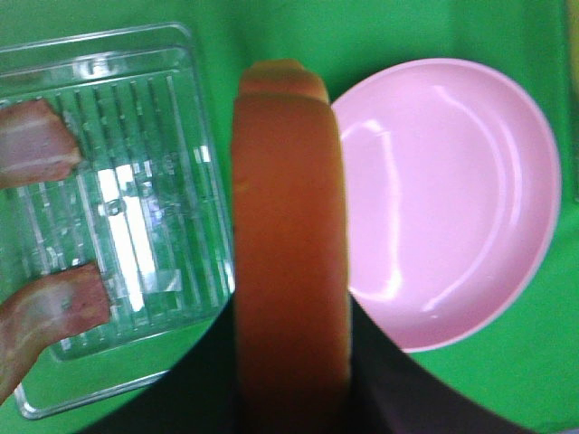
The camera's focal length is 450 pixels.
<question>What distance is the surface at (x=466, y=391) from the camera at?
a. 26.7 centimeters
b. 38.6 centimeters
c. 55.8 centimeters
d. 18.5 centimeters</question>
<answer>b.</answer>
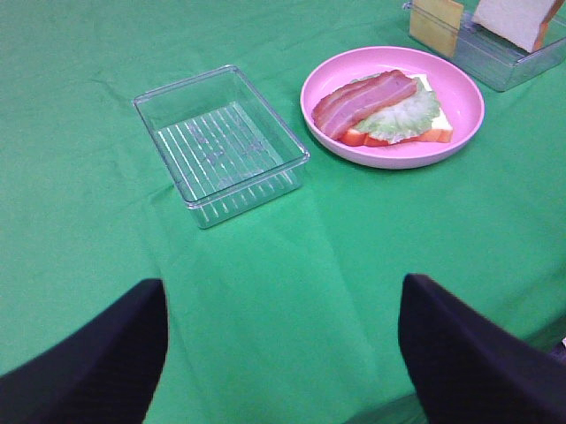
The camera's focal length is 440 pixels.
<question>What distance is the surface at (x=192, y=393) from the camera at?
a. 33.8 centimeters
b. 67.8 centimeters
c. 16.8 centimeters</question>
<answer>a.</answer>
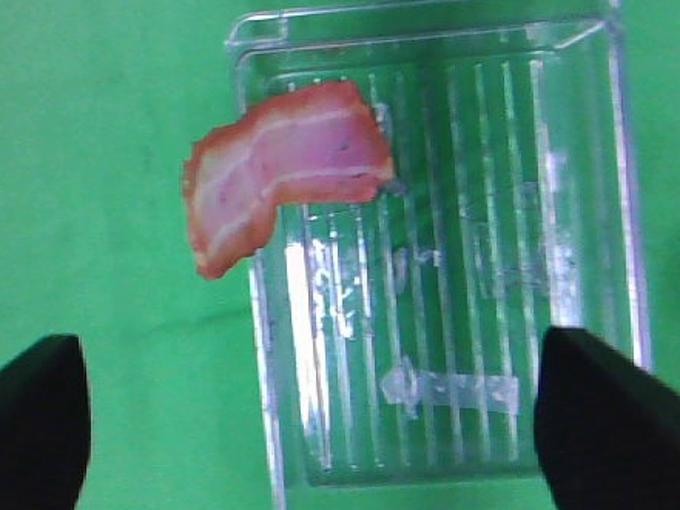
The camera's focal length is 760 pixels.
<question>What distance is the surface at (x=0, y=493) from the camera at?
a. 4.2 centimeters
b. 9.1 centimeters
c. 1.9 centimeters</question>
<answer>b.</answer>
